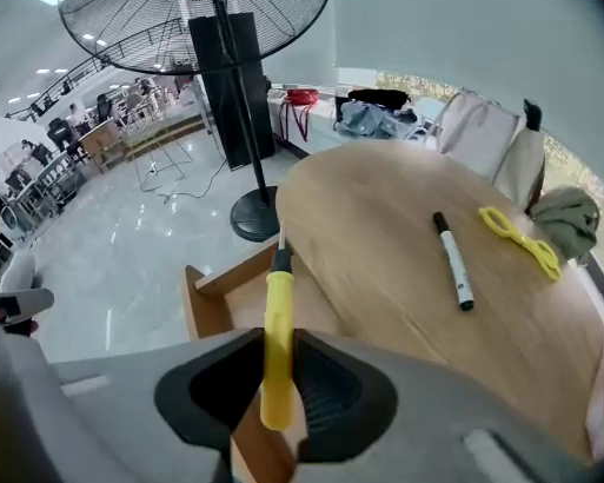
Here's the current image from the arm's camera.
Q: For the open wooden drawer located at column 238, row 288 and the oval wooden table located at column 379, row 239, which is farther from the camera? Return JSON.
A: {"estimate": "open wooden drawer"}
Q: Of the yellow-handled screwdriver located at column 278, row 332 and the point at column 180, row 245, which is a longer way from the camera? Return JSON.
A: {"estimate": "point at column 180, row 245"}
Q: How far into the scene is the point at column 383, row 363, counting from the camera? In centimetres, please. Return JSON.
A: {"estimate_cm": 6.6}
